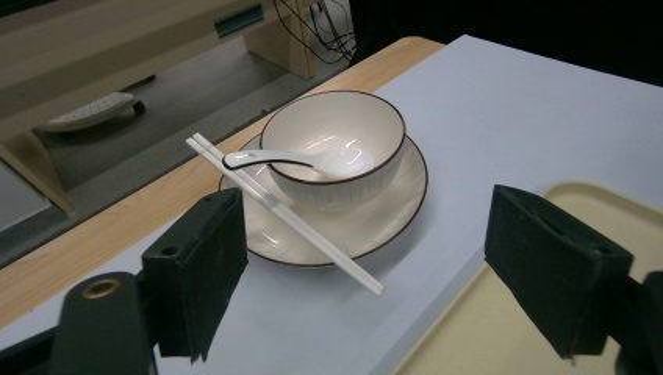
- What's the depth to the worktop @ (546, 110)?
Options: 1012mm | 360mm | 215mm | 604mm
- 360mm
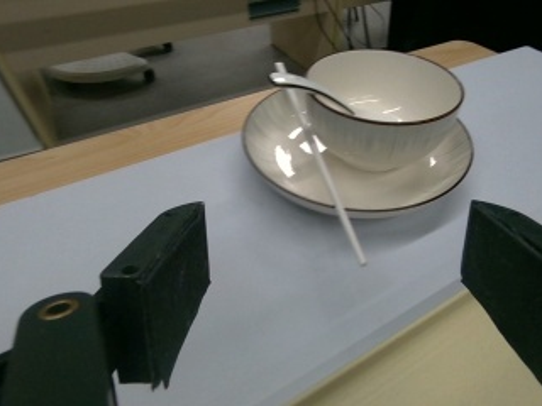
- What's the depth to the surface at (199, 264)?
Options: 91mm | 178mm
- 91mm
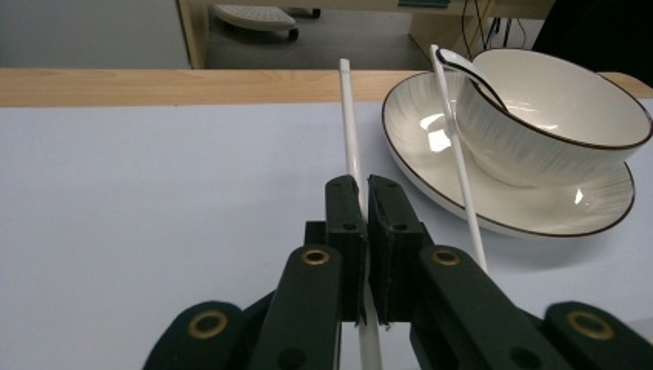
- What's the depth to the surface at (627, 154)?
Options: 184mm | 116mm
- 184mm
